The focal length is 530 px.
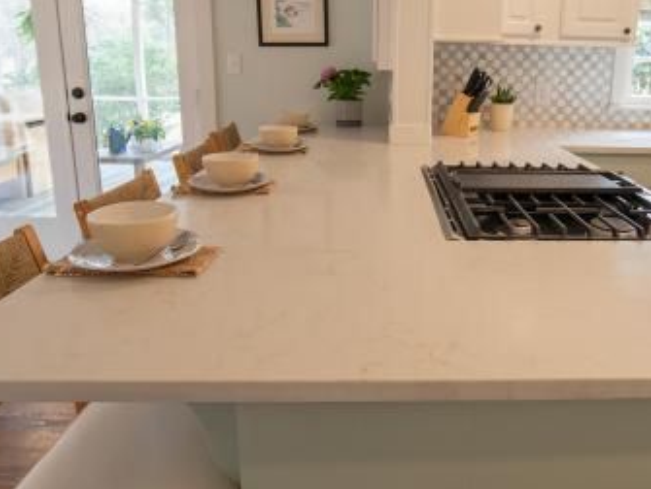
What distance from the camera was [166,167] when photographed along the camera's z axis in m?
3.55

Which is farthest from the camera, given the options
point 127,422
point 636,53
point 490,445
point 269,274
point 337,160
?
point 636,53

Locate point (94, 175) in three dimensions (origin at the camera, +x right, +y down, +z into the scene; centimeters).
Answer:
(-136, -45, 349)

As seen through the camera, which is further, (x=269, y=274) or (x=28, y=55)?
(x=28, y=55)

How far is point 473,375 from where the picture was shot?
0.61m

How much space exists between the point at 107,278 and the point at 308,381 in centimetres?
48

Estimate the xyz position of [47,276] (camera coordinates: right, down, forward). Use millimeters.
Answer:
(-445, 42, 991)

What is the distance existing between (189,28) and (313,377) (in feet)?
9.78

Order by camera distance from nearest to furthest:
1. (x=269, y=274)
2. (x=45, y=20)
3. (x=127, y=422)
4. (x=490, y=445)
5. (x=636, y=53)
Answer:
(x=490, y=445)
(x=269, y=274)
(x=127, y=422)
(x=636, y=53)
(x=45, y=20)

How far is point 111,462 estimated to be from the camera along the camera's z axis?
3.46ft

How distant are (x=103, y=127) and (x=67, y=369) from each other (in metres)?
3.03

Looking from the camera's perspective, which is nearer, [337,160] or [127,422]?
[127,422]

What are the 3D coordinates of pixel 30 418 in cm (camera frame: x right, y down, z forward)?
(-104, 60, 227)

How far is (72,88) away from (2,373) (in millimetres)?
3032

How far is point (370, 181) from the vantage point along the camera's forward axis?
1.54 metres

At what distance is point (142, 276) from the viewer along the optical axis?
952mm

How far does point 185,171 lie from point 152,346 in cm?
117

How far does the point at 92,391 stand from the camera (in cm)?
68

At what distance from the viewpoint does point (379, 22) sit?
2253mm

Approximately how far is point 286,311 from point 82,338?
25cm

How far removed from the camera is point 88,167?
137 inches

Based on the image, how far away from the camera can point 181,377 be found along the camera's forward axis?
0.66m
